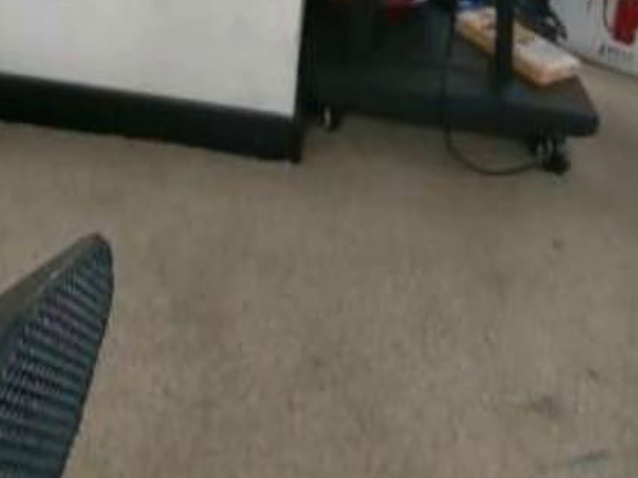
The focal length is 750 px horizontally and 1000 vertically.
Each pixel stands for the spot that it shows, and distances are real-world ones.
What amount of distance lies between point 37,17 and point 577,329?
0.663 metres

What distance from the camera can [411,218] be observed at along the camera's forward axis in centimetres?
87.7

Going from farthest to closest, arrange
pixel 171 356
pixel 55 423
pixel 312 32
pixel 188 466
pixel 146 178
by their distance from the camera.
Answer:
pixel 312 32 → pixel 146 178 → pixel 171 356 → pixel 188 466 → pixel 55 423

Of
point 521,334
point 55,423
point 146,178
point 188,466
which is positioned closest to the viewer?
point 55,423

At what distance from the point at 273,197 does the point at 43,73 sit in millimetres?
302

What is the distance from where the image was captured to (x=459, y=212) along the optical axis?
35.50 inches

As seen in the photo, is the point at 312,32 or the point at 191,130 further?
the point at 312,32

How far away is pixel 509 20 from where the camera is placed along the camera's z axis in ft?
3.214

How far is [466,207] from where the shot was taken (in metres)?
0.910

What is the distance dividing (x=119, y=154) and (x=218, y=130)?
11.9 centimetres

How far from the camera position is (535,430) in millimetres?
657

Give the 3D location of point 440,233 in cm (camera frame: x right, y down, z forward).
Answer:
(14.5, -0.4, 86.4)

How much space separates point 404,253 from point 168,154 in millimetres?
304

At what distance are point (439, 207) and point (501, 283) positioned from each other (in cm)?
12.4

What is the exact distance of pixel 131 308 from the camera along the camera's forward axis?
713 mm

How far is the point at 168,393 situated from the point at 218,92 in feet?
1.152

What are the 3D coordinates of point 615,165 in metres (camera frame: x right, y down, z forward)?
(0.431, -0.079, 1.046)

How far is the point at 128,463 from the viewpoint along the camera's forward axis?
582mm

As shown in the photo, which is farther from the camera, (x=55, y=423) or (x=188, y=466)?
(x=188, y=466)

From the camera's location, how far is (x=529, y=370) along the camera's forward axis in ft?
2.338

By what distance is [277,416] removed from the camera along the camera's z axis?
634 mm

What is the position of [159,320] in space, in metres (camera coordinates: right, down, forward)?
(-0.146, 0.057, 0.701)

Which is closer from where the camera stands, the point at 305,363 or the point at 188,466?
the point at 188,466
